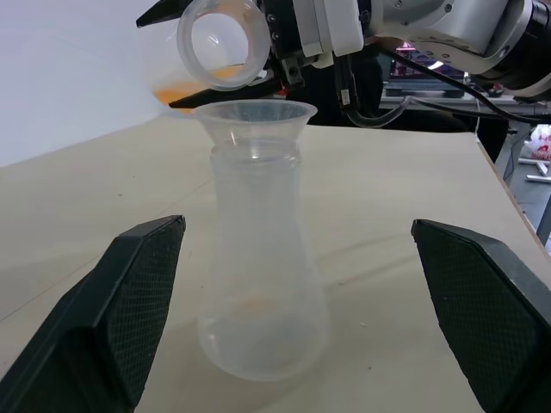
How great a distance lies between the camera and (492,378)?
68 millimetres

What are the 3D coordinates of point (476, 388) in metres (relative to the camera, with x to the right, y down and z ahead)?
(0.044, 0.039, 0.073)

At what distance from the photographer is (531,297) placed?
6.1 centimetres

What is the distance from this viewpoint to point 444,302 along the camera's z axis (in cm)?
8.5

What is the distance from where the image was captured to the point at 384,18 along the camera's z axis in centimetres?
24.5

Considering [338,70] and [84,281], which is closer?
[84,281]

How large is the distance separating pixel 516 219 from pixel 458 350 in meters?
0.41

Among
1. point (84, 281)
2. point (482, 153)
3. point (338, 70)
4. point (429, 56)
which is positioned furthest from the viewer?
point (482, 153)

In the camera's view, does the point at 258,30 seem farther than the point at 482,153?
No

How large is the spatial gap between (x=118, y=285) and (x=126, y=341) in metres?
0.01

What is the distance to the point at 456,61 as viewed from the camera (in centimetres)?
27.9

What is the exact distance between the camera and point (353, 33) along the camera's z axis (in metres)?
0.18

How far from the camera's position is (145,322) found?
0.07 meters

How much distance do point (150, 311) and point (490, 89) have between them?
1.175 ft

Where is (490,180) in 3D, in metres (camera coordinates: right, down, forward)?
(0.330, -0.042, 0.515)

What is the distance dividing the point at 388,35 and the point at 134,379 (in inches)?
11.05

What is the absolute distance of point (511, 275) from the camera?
0.213 ft

